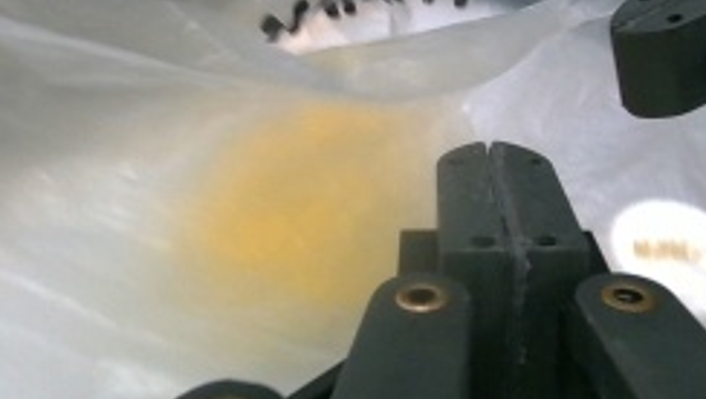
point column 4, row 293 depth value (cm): 29.4
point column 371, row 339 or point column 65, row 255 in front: point column 371, row 339
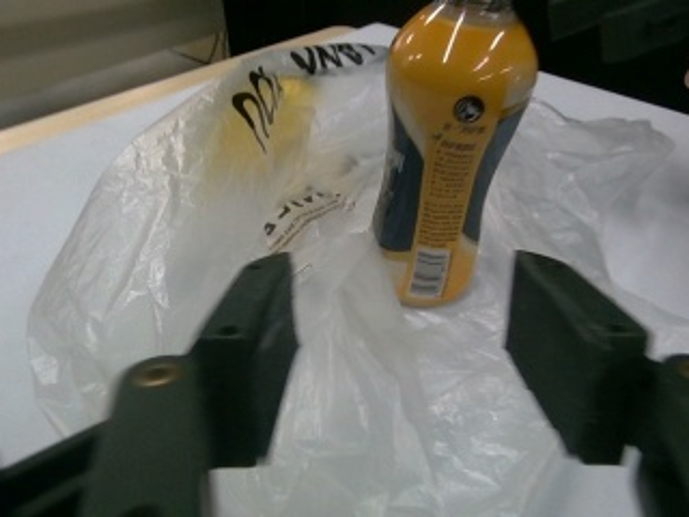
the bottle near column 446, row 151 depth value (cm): 18.8
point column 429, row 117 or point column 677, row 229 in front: point column 429, row 117
